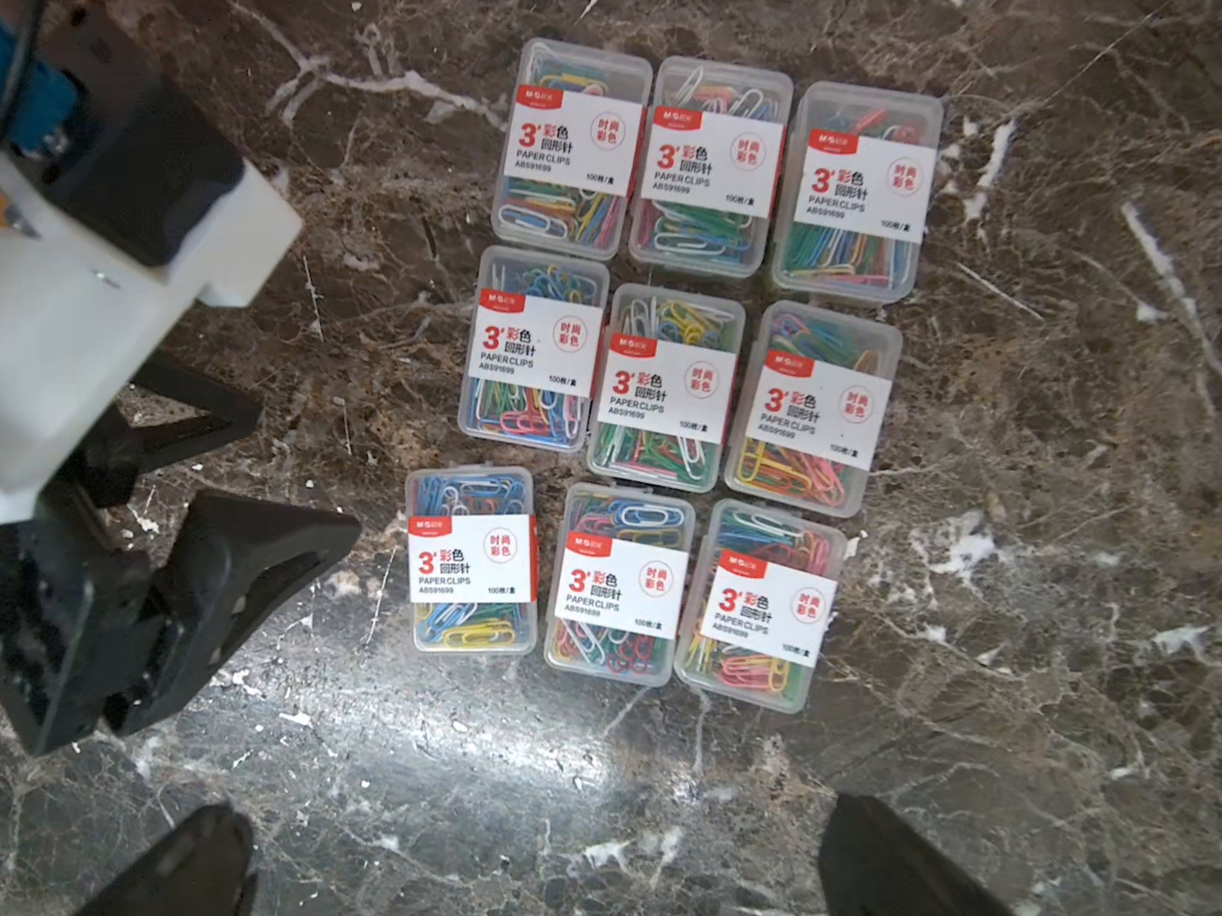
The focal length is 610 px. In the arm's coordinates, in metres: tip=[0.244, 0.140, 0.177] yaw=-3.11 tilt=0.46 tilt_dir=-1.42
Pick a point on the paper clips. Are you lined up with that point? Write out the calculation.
Paper clips: at (669, 388)
Spot straight below the gripper: (560, 620)
Gap right in the picture ≈ 0.041 m
Gap up in the picture ≈ 0.085 m
Picture right, in the arm's axes = (cos(yaw), sin(yaw)) = (cos(-3.11), sin(-3.11)) = (-1.000, -0.032)
Picture up, in the arm's axes = (-sin(yaw), cos(yaw)) = (0.032, -1.000)
Move = gap right * picture right + gap up * picture up = 0.041 * (-1.000, -0.032) + 0.085 * (0.032, -1.000) = (-0.038, -0.086) m
Target = tip + move = (0.244, 0.140) + (-0.038, -0.086) = (0.206, 0.054) m
Length of the move = sqrt((-0.038)^2 + (-0.086)^2) = 0.094 m
Lined up (within 0.02 m)? 0.094 >= 0.02, so no
